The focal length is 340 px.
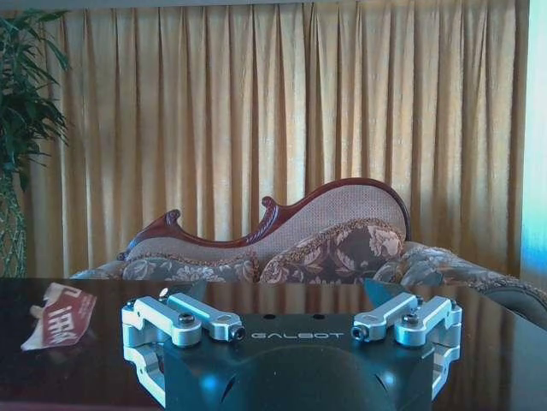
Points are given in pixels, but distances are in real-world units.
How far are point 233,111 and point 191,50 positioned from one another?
0.55 metres

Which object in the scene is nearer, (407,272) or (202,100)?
(407,272)

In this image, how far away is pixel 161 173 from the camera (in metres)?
2.54

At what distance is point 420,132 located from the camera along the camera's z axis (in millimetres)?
2438

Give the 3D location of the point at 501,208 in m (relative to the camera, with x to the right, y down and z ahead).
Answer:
(1.676, 0.004, 2.401)

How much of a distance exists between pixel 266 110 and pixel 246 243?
1.05 meters

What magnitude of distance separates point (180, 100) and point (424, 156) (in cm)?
184.6

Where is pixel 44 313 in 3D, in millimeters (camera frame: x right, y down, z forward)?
(-353, 166, 521)

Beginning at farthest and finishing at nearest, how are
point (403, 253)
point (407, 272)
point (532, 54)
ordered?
point (532, 54) > point (403, 253) > point (407, 272)

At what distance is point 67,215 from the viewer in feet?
8.49

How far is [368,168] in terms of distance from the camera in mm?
2475

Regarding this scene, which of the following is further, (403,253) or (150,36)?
(150,36)

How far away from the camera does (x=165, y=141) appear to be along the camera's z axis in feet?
8.26

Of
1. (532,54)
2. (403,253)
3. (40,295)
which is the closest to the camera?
(40,295)

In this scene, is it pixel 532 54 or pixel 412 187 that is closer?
pixel 532 54

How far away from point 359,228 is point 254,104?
4.255 feet

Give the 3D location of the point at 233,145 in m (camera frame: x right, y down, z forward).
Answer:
(-0.266, -0.465, 2.483)

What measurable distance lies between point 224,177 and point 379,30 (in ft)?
5.10

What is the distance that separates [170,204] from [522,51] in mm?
2752

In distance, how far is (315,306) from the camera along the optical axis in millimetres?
638

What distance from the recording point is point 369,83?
2.44 metres

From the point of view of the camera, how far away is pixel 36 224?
259.9 centimetres

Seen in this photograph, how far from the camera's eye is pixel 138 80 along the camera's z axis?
250.0cm
